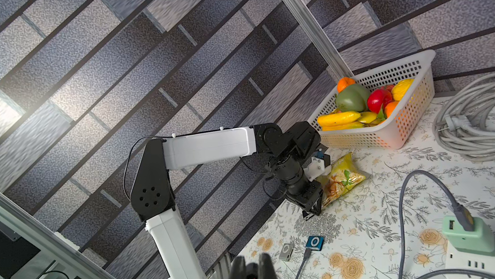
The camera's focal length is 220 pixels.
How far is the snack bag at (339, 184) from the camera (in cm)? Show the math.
Physical size ≈ 6.4 cm
Opposite edges: (331, 171), (345, 193)
Size in the image = sqrt((345 - 331)^2 + (193 - 171)^2) = 26 px
Distance = focal length * physical size / size in the image = 220 * 6.4 / 26 = 54.2 cm
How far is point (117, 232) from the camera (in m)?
0.694
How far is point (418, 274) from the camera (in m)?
0.347
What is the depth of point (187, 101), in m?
0.717
